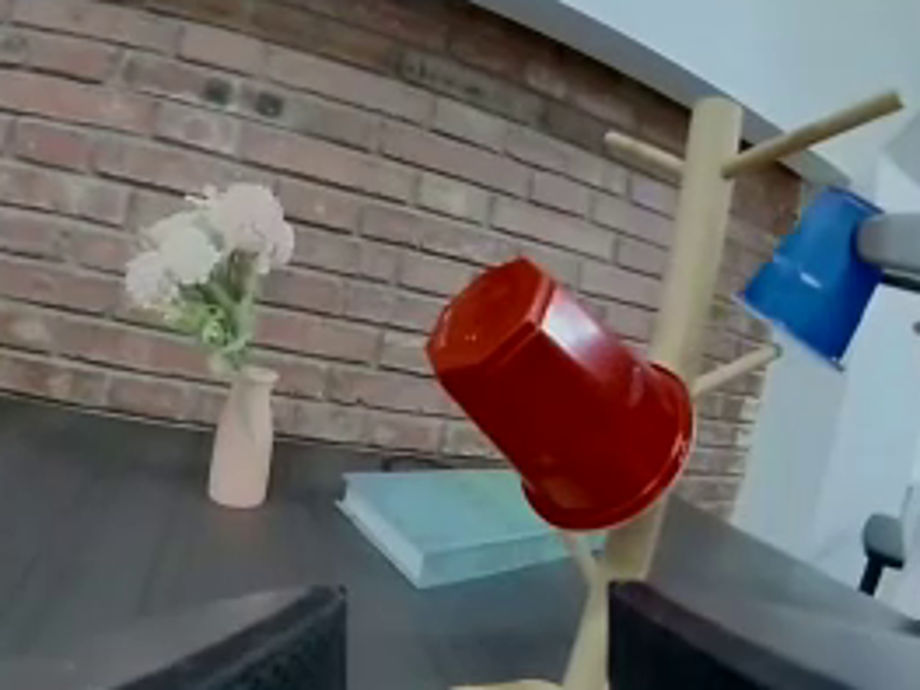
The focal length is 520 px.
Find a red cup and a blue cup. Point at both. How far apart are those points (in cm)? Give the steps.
Red cup: at (592, 429), depth ≈ 15.6 cm
Blue cup: at (809, 292), depth ≈ 22.0 cm
Difference across the image ≈ 12.8 cm
Depth difference = 22.0 - 15.6 = 6.4 cm
Straight-line distance = √(difference across the image² + depth difference²) = √(12.8² + 6.4²) = 14.3 cm
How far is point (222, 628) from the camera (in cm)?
7.9
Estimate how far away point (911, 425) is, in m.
1.005
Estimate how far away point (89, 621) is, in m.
0.254
